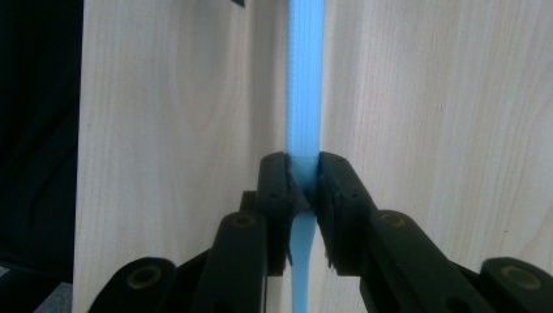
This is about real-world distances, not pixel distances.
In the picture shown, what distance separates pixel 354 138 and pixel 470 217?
0.08 m

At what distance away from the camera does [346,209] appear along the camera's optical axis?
0.07 metres

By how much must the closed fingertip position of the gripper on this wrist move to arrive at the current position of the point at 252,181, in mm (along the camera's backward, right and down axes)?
(-39, -21, 7)

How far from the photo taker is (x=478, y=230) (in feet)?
0.51

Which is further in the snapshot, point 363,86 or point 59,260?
point 59,260

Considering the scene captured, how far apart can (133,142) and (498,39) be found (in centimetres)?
19.5

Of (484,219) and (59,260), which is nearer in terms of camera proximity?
(484,219)

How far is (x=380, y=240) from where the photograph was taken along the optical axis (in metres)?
0.06

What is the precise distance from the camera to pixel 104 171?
0.494 feet

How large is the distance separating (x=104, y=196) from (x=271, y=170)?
11.5 centimetres

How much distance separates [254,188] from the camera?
0.497 ft

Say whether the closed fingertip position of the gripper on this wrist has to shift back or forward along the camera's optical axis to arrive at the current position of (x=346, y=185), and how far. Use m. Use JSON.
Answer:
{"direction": "back", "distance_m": 0.035}

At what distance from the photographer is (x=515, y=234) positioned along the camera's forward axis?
0.514ft

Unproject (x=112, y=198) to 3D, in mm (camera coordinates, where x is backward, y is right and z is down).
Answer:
(-152, -88, 23)

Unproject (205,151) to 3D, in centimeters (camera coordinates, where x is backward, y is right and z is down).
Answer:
(-14.9, -3.7, -0.2)

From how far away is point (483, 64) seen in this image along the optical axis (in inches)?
5.68

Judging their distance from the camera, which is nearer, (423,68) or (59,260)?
(423,68)

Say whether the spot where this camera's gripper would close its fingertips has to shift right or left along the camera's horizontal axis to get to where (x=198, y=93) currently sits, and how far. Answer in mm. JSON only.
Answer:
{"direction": "left", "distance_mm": 48}

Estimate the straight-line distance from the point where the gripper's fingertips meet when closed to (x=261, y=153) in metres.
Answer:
0.04

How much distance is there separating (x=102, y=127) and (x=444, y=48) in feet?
0.59

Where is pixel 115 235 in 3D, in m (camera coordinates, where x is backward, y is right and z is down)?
(-0.155, -0.088, 0.044)

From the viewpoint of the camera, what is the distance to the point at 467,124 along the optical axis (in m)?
0.15

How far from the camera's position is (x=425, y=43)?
0.14 metres

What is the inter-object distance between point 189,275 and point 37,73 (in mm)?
217

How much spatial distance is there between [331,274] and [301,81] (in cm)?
11.9
